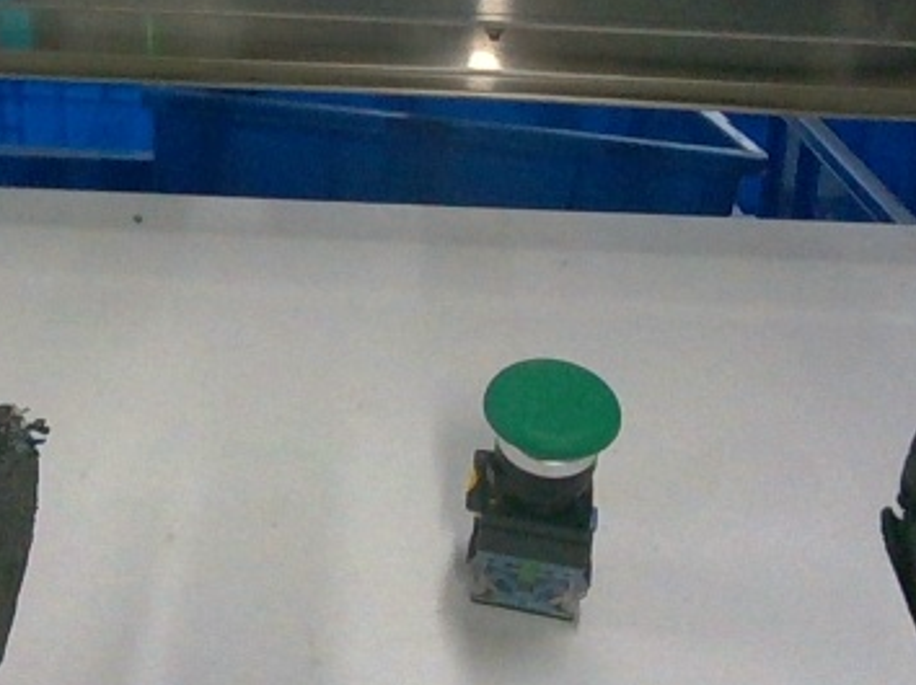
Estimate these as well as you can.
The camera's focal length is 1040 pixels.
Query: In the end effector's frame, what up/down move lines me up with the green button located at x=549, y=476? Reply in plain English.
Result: The up/down move of the end effector in its own frame that lines it up with the green button located at x=549, y=476 is 14 centimeters down.
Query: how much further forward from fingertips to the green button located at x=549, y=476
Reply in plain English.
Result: The forward distance from the fingertips along the approach axis to the green button located at x=549, y=476 is 14 centimeters.
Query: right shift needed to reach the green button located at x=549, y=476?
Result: Yes.
